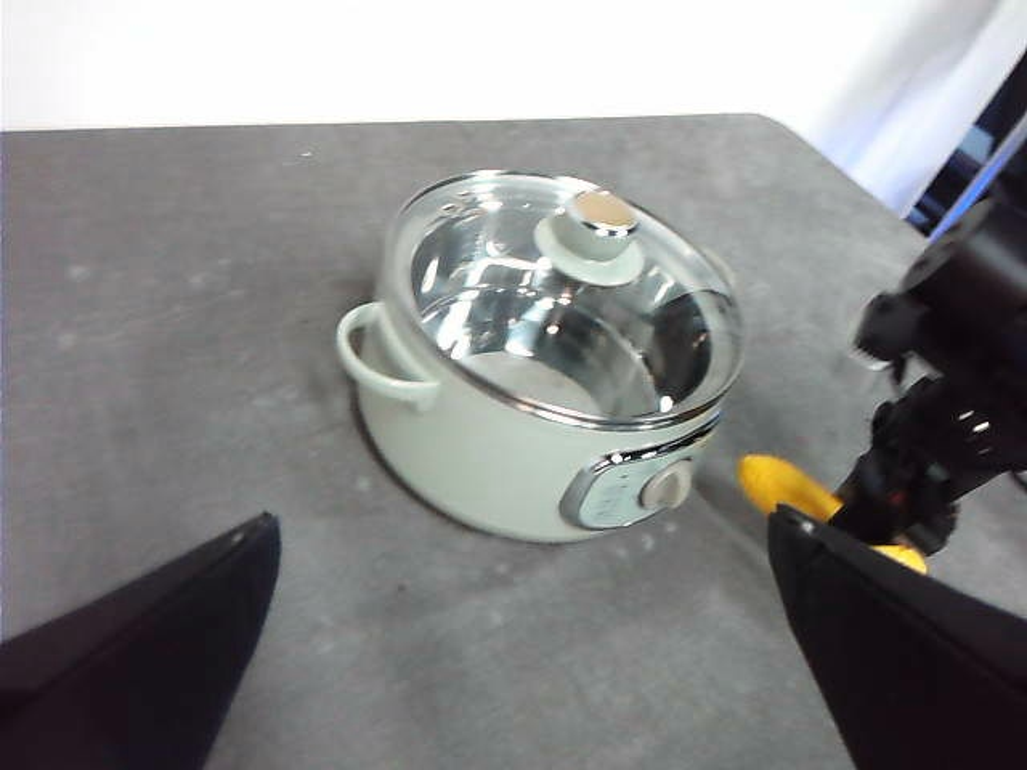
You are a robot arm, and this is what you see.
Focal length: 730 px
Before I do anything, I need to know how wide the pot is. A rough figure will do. 22cm
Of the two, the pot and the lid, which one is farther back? the lid
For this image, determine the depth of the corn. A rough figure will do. 50cm
